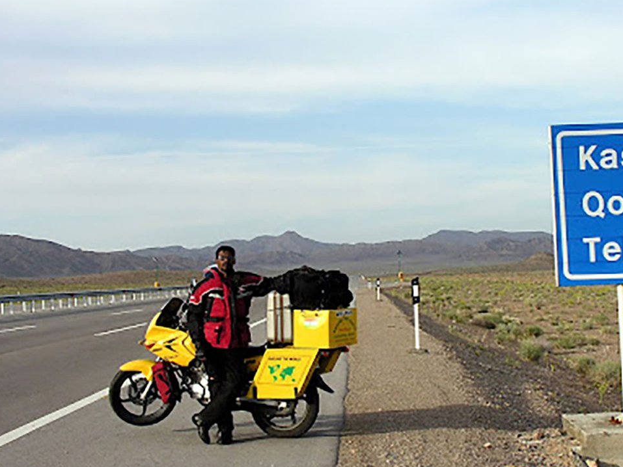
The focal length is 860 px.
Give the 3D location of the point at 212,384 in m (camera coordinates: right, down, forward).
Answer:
(-0.96, 1.47, 8.37)

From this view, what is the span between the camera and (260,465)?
7568 millimetres

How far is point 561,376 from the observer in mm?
18253

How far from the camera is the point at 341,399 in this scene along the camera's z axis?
36.9 feet

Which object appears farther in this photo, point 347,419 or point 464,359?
point 464,359

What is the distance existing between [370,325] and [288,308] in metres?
18.2

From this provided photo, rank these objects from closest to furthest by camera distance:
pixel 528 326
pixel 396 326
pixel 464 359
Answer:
pixel 464 359
pixel 396 326
pixel 528 326

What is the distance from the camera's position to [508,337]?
89.0 feet

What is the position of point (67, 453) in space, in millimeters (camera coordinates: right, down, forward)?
(-2263, 2047, 8043)

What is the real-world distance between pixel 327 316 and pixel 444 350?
10.4 metres

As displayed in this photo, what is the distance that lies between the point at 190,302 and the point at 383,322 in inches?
798

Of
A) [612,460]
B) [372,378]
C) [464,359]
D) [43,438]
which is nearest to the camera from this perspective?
[612,460]

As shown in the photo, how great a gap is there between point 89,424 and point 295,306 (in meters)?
2.83

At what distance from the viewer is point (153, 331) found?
878cm

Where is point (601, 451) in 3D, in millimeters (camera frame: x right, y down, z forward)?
(2515, 1891, 7358)

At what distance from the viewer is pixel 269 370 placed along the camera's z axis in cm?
859

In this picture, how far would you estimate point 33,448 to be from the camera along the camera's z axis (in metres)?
8.27

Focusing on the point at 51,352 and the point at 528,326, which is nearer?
the point at 51,352

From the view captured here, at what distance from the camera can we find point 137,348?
18.9 meters

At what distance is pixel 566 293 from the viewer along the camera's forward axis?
5677 centimetres

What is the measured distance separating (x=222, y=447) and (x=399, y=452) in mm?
1730

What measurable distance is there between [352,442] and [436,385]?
166 inches

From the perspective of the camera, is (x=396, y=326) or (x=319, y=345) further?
(x=396, y=326)
